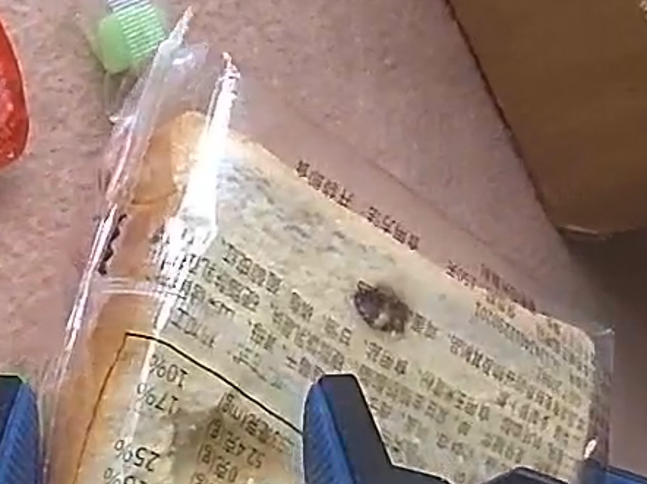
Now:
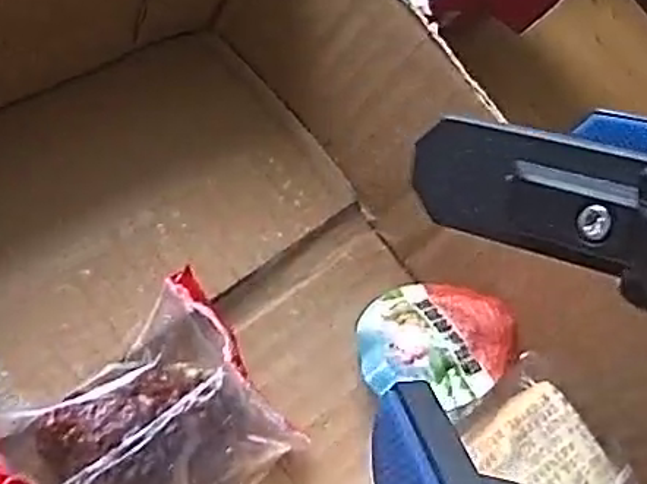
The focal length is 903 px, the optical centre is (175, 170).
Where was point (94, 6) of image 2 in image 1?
out of view
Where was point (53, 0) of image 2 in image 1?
out of view
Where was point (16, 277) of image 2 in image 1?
out of view
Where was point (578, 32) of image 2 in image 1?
out of view
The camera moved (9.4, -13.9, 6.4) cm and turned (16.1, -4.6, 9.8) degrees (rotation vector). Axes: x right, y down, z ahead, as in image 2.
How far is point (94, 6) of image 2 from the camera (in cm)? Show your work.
Same point in image 1: out of view, so can't triangulate
Depth ≈ 24.4 cm
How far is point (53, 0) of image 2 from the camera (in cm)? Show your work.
Same point in image 1: out of view, so can't triangulate
Depth ≈ 23.0 cm
